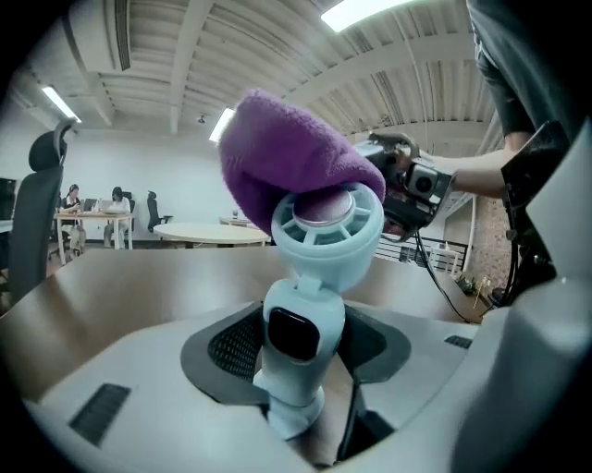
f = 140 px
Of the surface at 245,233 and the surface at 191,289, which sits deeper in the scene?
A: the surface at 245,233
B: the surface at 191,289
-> A
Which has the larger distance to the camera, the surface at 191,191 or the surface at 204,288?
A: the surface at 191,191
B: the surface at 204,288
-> A
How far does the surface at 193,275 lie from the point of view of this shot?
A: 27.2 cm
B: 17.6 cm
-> A
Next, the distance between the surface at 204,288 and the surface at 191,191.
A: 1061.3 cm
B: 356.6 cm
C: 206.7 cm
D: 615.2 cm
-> B
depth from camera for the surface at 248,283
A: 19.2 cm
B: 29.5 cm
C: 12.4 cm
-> B
